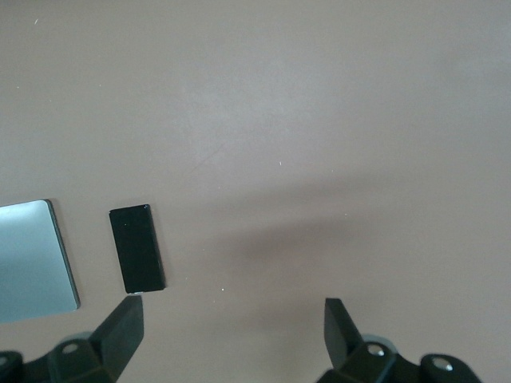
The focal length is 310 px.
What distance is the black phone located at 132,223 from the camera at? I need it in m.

0.544 m

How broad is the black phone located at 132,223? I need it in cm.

7.2 cm

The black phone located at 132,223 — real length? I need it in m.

0.157 m

